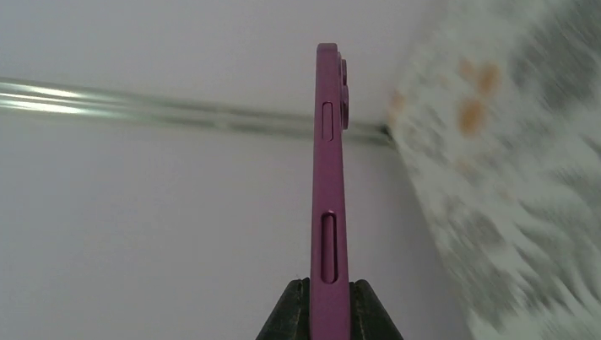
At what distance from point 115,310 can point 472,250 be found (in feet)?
1.120

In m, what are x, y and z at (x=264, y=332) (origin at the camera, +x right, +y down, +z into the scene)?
(-0.006, 0.029, 0.065)

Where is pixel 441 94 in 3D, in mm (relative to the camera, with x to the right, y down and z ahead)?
(165, -88, 417)

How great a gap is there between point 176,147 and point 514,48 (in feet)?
1.318

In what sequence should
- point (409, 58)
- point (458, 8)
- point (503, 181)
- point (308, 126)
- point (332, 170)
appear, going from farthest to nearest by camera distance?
point (308, 126) > point (409, 58) > point (458, 8) > point (503, 181) > point (332, 170)

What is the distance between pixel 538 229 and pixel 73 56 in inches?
20.70

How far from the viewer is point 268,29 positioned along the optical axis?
449 mm

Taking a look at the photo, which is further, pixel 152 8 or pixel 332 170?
pixel 152 8

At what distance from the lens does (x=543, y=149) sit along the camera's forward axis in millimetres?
282

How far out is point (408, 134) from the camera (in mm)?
485

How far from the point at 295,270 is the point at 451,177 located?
201 mm

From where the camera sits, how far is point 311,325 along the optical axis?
0.234 feet

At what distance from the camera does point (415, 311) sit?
412 millimetres

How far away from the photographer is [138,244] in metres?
0.388

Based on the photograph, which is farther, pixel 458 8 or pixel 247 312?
pixel 458 8

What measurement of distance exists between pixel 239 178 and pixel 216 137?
0.076 meters

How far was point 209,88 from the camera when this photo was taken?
0.507 meters

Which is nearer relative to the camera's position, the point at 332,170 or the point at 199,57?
the point at 332,170

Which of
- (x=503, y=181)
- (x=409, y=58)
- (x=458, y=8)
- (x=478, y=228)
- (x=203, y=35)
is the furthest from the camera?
(x=409, y=58)

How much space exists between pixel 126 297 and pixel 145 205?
0.106m

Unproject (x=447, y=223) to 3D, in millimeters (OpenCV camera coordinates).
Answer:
(161, 59, 390)

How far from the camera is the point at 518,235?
29.8 centimetres

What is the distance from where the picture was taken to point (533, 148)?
290 mm
